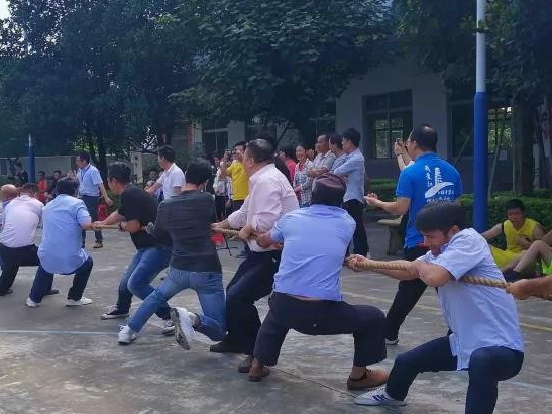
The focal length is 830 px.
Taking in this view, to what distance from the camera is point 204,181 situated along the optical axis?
692cm

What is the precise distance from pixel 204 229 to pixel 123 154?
81.1 ft

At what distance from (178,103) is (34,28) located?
20.5ft

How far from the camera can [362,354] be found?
18.9 ft

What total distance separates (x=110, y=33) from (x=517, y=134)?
45.0ft

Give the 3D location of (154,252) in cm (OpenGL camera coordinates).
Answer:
(-117, -44, -798)

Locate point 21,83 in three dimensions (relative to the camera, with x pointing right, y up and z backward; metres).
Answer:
(-8.01, 3.90, -25.86)

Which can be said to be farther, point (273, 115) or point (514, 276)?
point (273, 115)

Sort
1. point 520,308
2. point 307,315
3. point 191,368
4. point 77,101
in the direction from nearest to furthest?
point 307,315
point 191,368
point 520,308
point 77,101

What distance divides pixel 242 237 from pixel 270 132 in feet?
52.5

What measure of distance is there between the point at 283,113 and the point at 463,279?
1418 centimetres

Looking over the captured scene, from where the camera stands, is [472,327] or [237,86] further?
[237,86]

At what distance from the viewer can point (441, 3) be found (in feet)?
44.9

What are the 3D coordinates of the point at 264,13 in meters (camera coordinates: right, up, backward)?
(-0.25, 3.96, -17.36)

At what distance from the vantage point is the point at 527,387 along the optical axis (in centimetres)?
591

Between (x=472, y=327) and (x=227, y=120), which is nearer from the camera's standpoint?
(x=472, y=327)

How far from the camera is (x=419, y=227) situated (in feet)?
15.1

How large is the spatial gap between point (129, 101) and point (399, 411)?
65.3ft

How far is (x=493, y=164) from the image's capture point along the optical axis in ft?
56.7

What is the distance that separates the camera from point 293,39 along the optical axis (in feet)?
55.3

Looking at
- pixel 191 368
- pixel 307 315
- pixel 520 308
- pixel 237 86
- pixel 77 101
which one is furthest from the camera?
pixel 77 101

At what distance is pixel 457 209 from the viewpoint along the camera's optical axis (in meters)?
4.65

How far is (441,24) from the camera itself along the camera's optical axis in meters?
13.8
